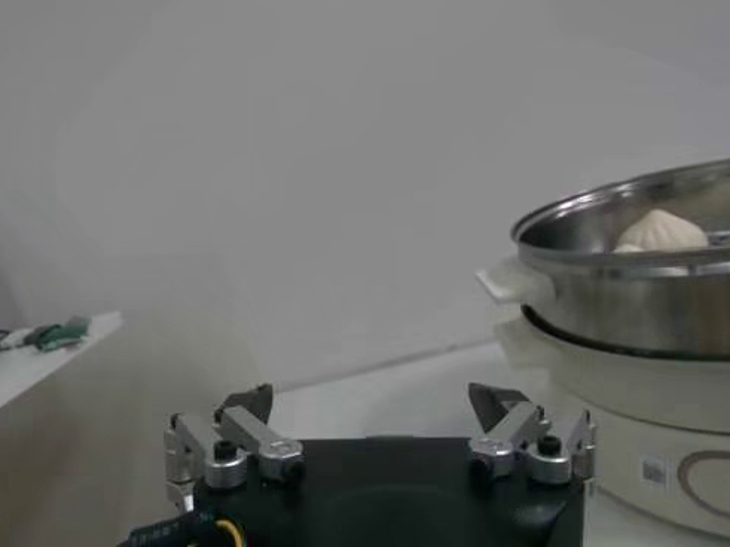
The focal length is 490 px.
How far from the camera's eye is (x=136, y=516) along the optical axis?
0.857 meters

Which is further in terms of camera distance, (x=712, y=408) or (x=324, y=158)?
(x=324, y=158)

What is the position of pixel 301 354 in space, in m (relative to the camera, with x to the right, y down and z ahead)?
(-0.103, 0.130, 0.784)

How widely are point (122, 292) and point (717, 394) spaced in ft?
2.488

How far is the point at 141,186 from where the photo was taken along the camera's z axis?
0.726 meters

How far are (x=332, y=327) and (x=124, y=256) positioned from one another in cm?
34.5

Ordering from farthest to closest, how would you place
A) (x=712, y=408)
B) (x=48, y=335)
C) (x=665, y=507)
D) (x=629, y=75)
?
1. (x=629, y=75)
2. (x=48, y=335)
3. (x=665, y=507)
4. (x=712, y=408)

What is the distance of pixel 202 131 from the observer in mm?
705

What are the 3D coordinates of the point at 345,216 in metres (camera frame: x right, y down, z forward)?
(-0.029, -0.084, 0.729)

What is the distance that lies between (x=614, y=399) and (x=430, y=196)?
1.373ft

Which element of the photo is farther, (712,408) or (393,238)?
(393,238)

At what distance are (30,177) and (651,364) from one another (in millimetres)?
834

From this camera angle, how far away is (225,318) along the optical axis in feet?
2.529

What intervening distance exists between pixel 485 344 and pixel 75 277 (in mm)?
658

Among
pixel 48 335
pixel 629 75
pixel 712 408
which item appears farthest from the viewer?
pixel 629 75

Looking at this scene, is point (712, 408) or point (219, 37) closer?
point (712, 408)

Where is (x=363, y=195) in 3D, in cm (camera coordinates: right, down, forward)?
(-0.3, -11.4, 72.0)

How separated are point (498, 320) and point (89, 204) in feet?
2.144

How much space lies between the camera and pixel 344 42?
67.3 centimetres

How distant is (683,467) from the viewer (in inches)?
13.50

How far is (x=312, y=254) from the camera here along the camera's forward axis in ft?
2.440

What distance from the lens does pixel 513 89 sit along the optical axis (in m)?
0.682

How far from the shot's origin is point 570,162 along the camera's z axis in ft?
2.303
